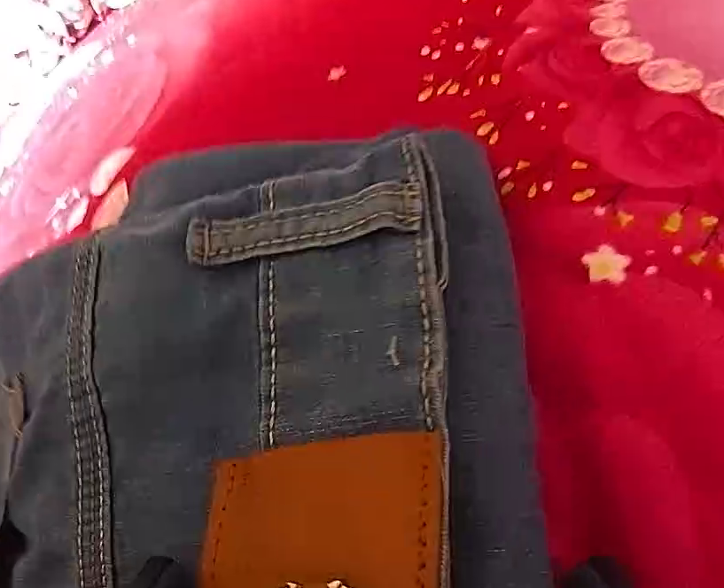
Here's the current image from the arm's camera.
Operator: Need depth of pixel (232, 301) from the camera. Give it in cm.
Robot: approx. 12.5 centimeters
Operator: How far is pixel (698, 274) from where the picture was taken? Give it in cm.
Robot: approx. 11.6 centimeters
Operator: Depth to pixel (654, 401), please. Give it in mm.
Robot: approx. 106 millimeters
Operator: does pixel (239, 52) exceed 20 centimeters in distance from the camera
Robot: yes
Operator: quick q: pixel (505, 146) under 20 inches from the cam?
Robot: yes
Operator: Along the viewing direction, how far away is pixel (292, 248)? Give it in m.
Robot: approx. 0.127 meters
